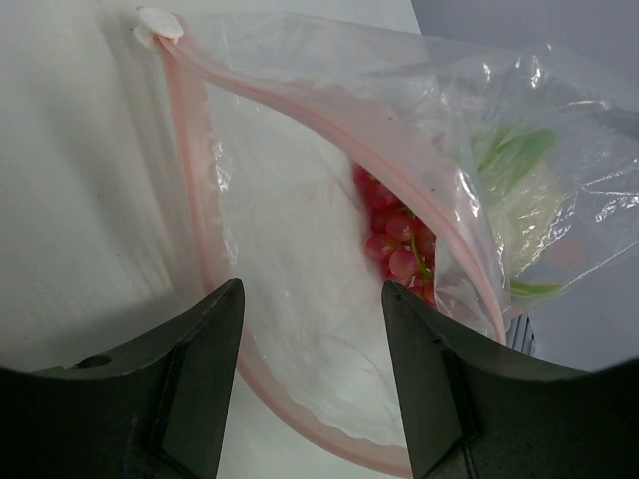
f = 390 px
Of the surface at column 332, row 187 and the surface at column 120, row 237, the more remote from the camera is the surface at column 332, row 187.
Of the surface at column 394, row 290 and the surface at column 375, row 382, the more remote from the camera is the surface at column 375, row 382.
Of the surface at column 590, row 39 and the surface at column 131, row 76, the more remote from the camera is the surface at column 590, row 39.
